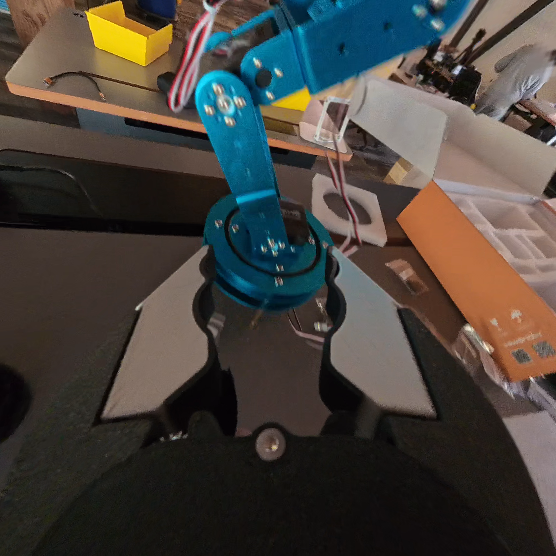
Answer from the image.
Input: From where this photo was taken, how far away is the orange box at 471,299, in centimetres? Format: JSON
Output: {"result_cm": 36.5}
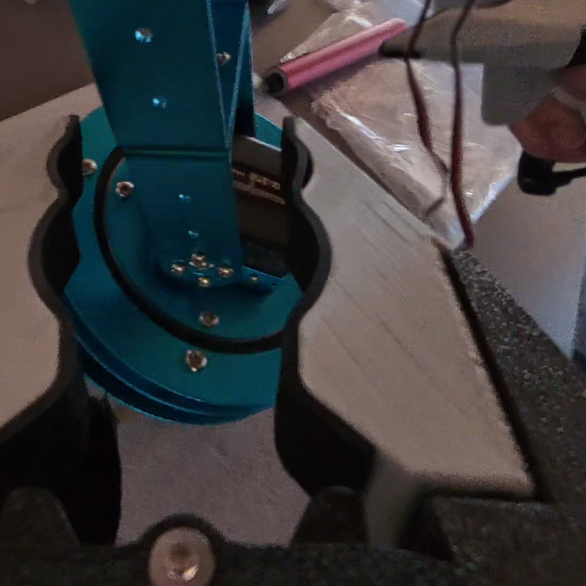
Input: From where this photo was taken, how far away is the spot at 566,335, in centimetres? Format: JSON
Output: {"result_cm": 42.6}
